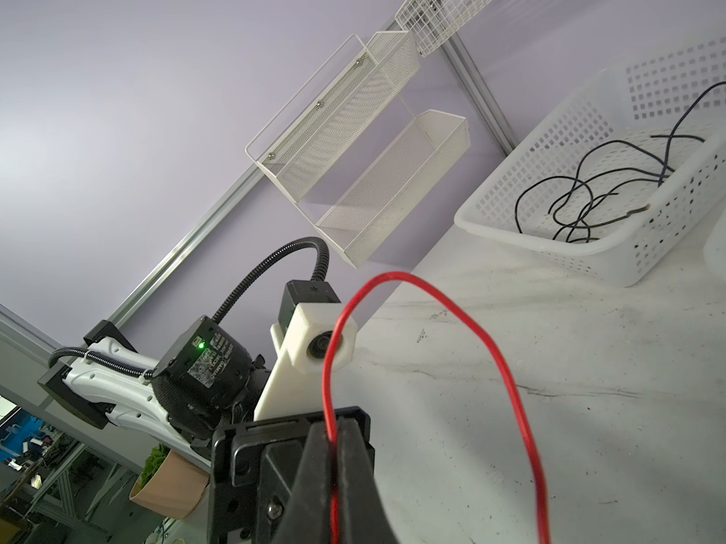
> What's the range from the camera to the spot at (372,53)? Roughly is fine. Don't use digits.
Sixty-one centimetres
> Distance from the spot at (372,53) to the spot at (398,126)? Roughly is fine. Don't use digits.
Fifteen centimetres
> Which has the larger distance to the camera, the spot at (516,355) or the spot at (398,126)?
The spot at (398,126)
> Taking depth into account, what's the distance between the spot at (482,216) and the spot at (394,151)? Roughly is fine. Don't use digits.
Twenty-five centimetres
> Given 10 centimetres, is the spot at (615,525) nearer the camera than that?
No
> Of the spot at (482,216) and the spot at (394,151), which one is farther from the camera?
The spot at (394,151)
